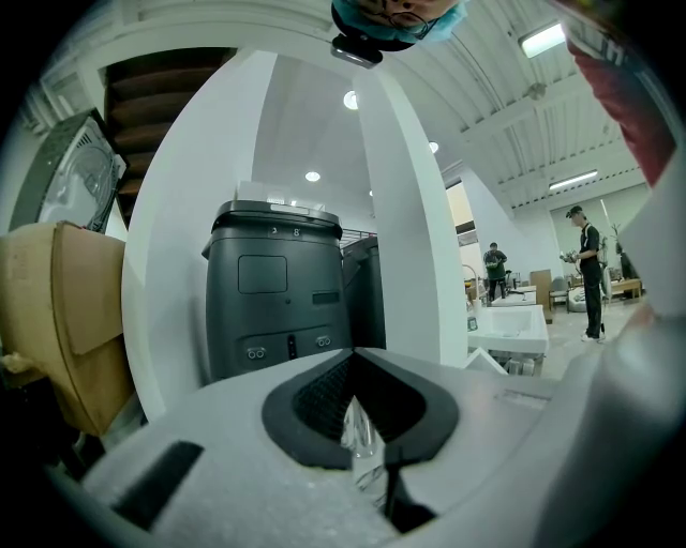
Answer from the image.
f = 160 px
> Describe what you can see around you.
My gripper is in front of a large dark plastic bin standing between white walls or pillars, with a cardboard box off to the left. On the right, a white sink and two people in dark clothes are visible in a bright, open room. Part of another person's face, with glasses, shows at the top of the view.
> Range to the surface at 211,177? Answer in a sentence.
The depth is 64.7cm.
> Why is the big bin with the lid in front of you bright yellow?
It isn't yellow; it's dark grey.
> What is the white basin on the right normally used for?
Washing hands or other things.
